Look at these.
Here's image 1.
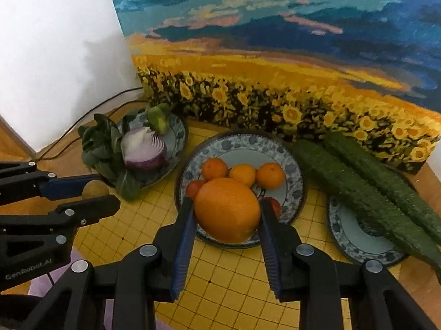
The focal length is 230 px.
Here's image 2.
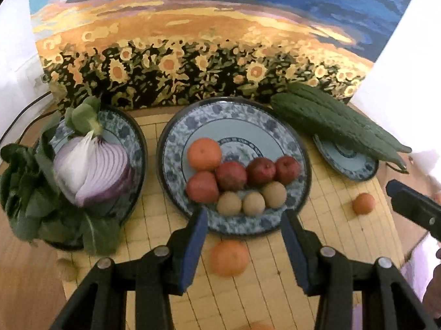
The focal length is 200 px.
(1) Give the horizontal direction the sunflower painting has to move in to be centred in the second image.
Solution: Right
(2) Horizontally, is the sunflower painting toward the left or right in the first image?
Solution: Right
